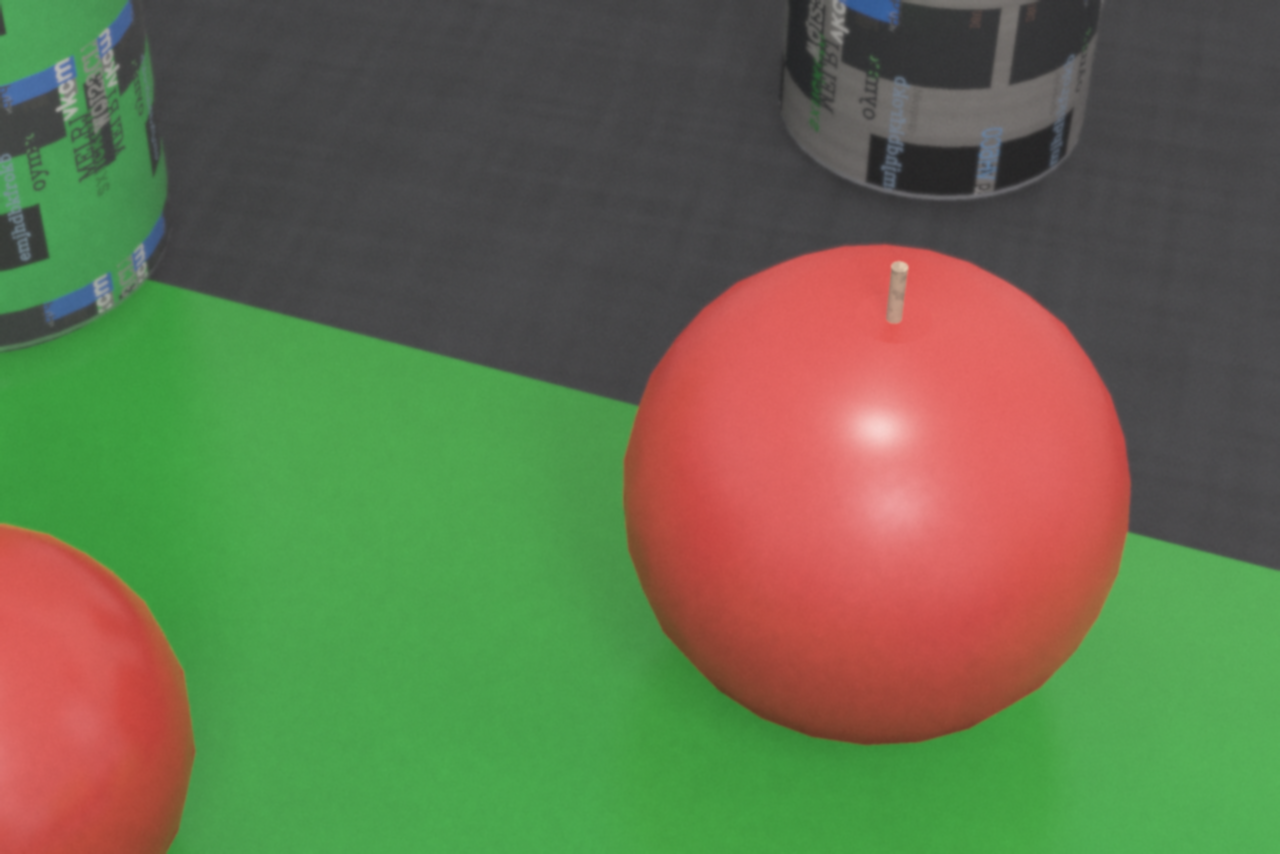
[request] Depth order question: does point <851, 344> come after point <1143, 93> going away from the camera?
[reply] No.
[request] Depth order question: does point <854, 673> come after point <833, 57> going away from the camera?
[reply] No.
[request] Depth order question: does point <774, 392> come after point <583, 450> going away from the camera?
[reply] No.
[request] Between point <851, 344> and point <1143, 93>, what's the distance (inches)? Round it.
[reply] 8 inches.
